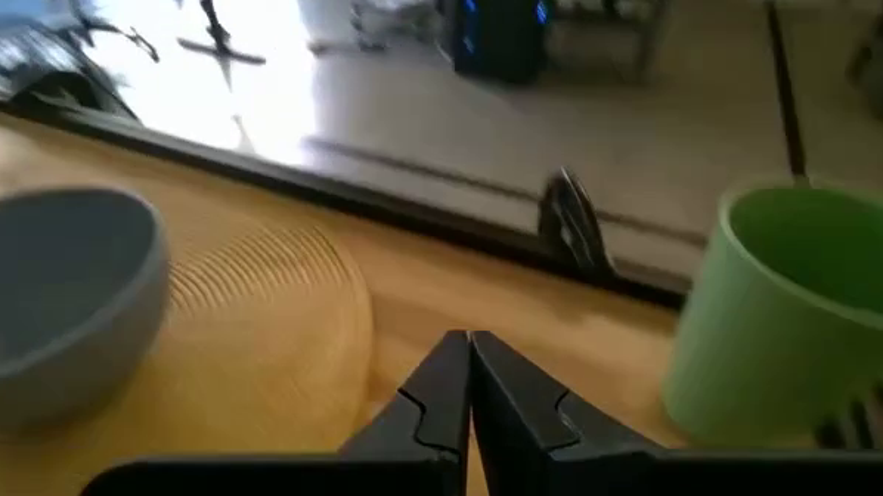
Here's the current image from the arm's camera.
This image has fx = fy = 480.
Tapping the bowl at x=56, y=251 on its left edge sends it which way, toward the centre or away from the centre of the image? toward the centre
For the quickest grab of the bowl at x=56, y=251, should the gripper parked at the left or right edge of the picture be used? left
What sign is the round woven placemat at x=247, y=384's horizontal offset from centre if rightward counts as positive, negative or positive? negative
